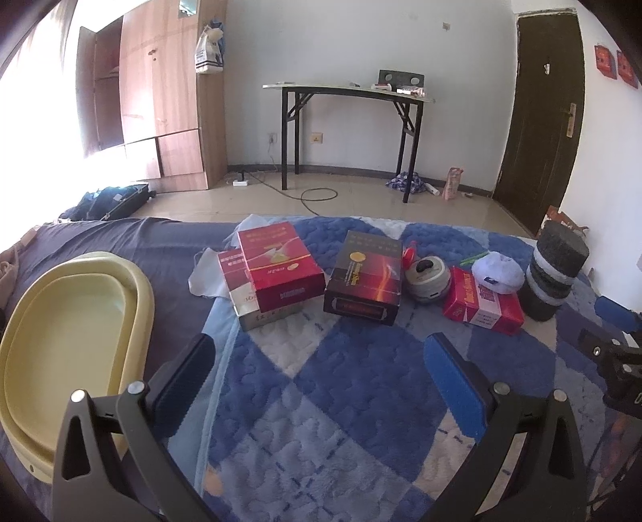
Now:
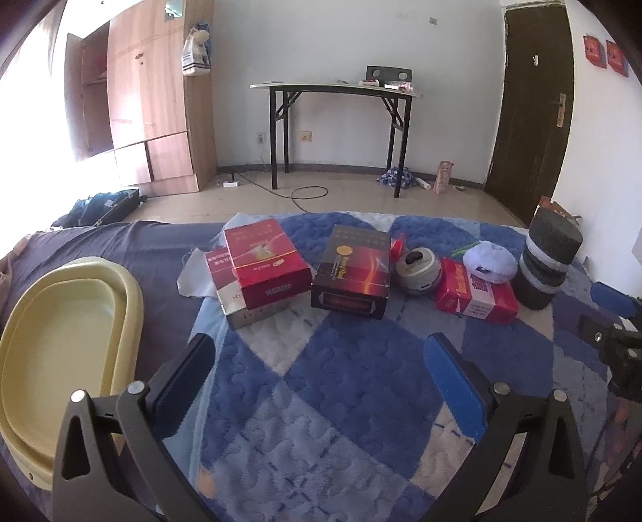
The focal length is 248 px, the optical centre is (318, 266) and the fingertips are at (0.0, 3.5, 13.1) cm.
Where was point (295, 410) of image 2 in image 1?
[303, 412]
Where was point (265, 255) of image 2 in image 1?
[279, 258]
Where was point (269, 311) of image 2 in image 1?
[281, 314]
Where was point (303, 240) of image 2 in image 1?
[315, 244]
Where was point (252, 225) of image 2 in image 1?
[266, 228]
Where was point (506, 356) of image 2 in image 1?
[510, 364]
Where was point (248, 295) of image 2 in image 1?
[262, 298]
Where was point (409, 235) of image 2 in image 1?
[419, 242]
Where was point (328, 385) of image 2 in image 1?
[338, 389]
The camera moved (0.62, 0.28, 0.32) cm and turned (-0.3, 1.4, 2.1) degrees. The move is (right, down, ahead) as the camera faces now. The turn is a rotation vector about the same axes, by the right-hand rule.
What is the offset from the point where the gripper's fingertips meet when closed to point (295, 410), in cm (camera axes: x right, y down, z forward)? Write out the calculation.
Same point in image 1: (303, 412)
Lens distortion: too large to triangulate
Depth ≈ 15.2 cm
Right of the camera ≈ -1.7 cm
Down from the camera ≈ 10.1 cm
From the fingertips = (right, down, depth) - fingertips = (-1.7, 10.1, 15.2) - (0.0, 3.5, 13.1) = (-1.7, 6.6, 2.1) cm
Between the fingers? no
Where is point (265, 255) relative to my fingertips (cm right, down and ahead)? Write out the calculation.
Same point in image 1: (279, 258)
Lens distortion: small
With the camera's turn undone = (279, 258) rotated by (0.3, -1.4, -2.1) degrees = (272, 258)
Parallax in x = 272 - 265 = 7 px, too small to triangulate
Depth ≈ 20.2 cm
Right of the camera ≈ -4.5 cm
Down from the camera ≈ -1.0 cm
From the fingertips = (right, down, depth) - fingertips = (-4.5, -1.0, 20.2) - (0.0, 3.5, 13.1) = (-4.5, -4.5, 7.1) cm
Between the fingers? no
